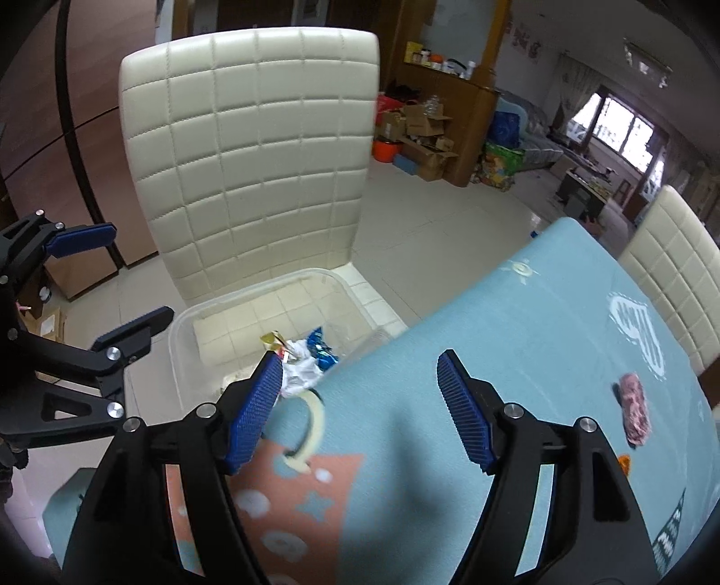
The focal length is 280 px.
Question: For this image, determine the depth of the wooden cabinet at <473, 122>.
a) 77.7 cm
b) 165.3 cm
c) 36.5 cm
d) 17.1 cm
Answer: b)

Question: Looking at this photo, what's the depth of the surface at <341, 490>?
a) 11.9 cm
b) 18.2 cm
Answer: a)

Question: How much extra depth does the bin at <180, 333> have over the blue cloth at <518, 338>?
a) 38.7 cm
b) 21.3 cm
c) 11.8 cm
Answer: c)

